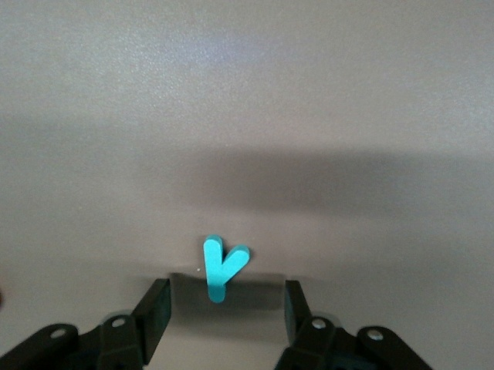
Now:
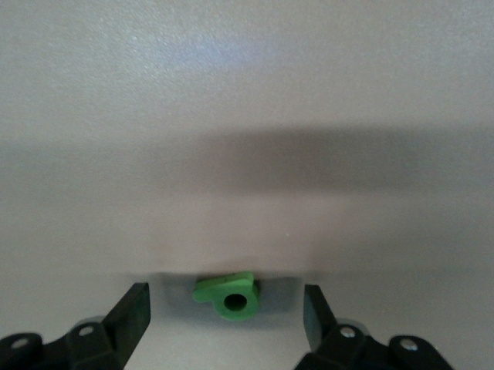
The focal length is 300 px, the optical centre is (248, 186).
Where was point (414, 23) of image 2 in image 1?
[419, 294]
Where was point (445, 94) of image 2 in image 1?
[437, 345]
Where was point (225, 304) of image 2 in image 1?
out of view
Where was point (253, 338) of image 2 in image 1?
out of view
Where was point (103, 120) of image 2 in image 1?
hidden
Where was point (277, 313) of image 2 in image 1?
out of view
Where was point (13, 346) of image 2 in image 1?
on the gripper
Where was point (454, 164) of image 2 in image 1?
out of view
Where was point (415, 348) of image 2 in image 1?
on the gripper
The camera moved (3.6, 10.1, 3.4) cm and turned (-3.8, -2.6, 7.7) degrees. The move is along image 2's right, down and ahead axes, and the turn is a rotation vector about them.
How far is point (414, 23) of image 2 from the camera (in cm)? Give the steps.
In image 1: (419, 294)
Lens distortion: small
Without the rotation = (419, 294) rotated by (3.8, 2.6, -7.7) degrees = (446, 250)
Shift in y = 250 - 23 = 227 px
Pixels from centre = 250 - 186 = 64 px
Depth = (focal length * move down - pixels from centre * move ahead) / shift = (300 * 10.1 - 64 * 3.4) / 227 = (3030 - 217.6) / 227 = 2812.4 / 227 = 12.4 cm
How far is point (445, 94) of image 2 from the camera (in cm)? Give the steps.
In image 1: (437, 345)
Lens distortion: small
Without the rotation = (437, 345) rotated by (3.8, 2.6, -7.7) degrees = (469, 298)
Shift in y = 298 - 94 = 204 px
Pixels from centre = 298 - 186 = 112 px
Depth = (focal length * move down - pixels from centre * move ahead) / shift = (300 * 10.1 - 112 * 3.4) / 204 = (3030 - 380.8) / 204 = 2649.2 / 204 = 13.0 cm
